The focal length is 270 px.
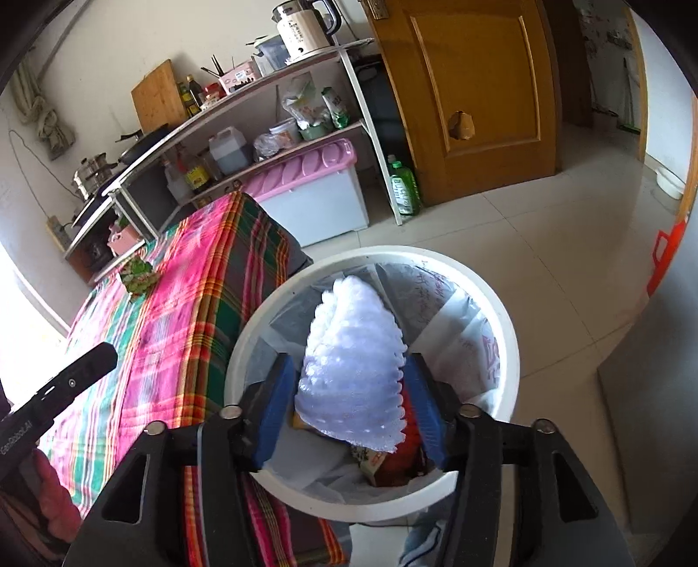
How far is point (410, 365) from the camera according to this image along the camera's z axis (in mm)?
108

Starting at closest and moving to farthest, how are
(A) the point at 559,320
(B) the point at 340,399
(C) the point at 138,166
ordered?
1. (B) the point at 340,399
2. (A) the point at 559,320
3. (C) the point at 138,166

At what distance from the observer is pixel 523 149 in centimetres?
87.4

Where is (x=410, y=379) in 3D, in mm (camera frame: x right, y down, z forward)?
(26, 35, 105)

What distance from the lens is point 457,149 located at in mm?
889

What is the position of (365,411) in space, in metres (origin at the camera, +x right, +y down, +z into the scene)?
(0.008, 0.053, 0.113)

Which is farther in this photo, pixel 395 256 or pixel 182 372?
pixel 395 256

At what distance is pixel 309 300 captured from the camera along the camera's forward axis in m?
0.29

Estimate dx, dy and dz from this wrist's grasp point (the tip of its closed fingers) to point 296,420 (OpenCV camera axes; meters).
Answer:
(-0.054, 0.096, 0.125)

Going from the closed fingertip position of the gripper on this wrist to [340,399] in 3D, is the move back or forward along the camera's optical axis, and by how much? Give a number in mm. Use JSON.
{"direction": "back", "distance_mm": 19}

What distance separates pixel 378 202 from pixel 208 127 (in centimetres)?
91.8

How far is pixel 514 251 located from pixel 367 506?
35.48 inches

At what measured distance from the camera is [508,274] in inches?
28.90

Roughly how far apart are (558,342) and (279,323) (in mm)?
694

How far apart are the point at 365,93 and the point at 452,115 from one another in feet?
1.18

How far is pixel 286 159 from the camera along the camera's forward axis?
1111mm

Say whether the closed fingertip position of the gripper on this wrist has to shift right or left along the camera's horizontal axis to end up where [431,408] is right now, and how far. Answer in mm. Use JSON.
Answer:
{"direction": "right", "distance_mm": 27}

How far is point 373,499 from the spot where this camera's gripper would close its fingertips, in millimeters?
102

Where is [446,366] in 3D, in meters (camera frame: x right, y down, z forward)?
(0.105, 0.077, 0.265)

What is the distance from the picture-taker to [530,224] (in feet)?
2.73

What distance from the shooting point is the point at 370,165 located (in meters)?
1.24

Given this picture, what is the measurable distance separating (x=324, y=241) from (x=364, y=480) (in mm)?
1002

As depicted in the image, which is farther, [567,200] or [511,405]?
[567,200]

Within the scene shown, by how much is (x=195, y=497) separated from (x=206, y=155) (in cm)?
133.8

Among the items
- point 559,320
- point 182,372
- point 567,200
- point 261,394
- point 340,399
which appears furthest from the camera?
point 567,200

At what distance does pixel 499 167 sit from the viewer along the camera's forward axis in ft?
3.08

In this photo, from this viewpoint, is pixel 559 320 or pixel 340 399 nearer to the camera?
pixel 340 399
